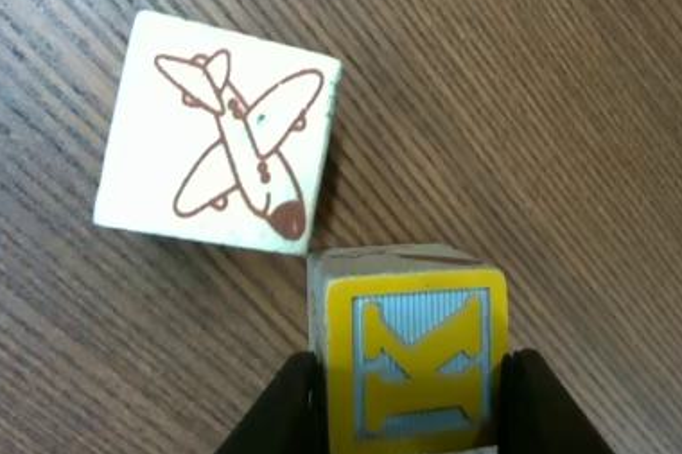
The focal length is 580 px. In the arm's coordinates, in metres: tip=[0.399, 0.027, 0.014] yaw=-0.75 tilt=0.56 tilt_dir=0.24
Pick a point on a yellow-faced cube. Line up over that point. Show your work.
Yellow-faced cube: pixel (408, 298)
Where the gripper would land: (409, 386)
Error right in the picture ≈ -0.003 m
Error up in the picture ≈ 0.015 m
Picture right, in the arm's axes = (cos(yaw), sin(yaw)) = (cos(-0.75), sin(-0.75)) = (0.732, -0.682)
Picture up, in the arm's axes = (-sin(yaw), cos(yaw)) = (0.682, 0.732)
Move = error right · picture right + error up · picture up = -0.003 · (0.732, -0.682) + 0.015 · (0.682, 0.732) = (0.008, 0.013) m
Target = tip + move = (0.399, 0.027) + (0.008, 0.013) = (0.407, 0.040) m
Distance to move = √(0.008² + 0.013²) = 0.015 m
Lined up before moving (within 0.02 m)? 0.015 < 0.02, so yes
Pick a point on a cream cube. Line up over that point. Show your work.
Cream cube: pixel (225, 99)
Where the gripper would land: (409, 386)
Error right in the picture ≈ -0.029 m
Error up in the picture ≈ 0.044 m
Picture right, in the arm's axes = (cos(yaw), sin(yaw)) = (cos(-0.75), sin(-0.75)) = (0.732, -0.682)
Picture up, in the arm's axes = (-sin(yaw), cos(yaw)) = (0.682, 0.732)
Move = error right · picture right + error up · picture up = -0.029 · (0.732, -0.682) + 0.044 · (0.682, 0.732) = (0.009, 0.052) m
Target = tip + move = (0.399, 0.027) + (0.009, 0.052) = (0.408, 0.079) m
Distance to move = √(0.009² + 0.052²) = 0.053 m
Lined up before moving (within 0.02 m)? 0.053 ≥ 0.02, so no
